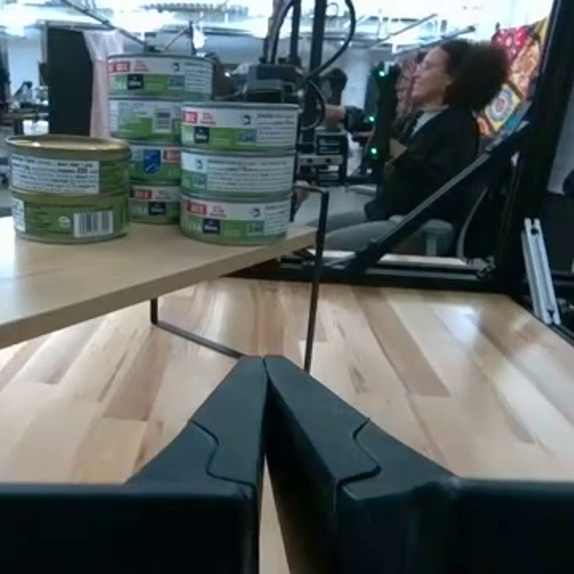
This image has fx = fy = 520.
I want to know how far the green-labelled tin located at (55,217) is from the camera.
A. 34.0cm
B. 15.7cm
A
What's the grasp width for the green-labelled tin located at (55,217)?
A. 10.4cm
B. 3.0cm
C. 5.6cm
B
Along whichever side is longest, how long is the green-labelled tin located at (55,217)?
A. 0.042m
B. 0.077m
B
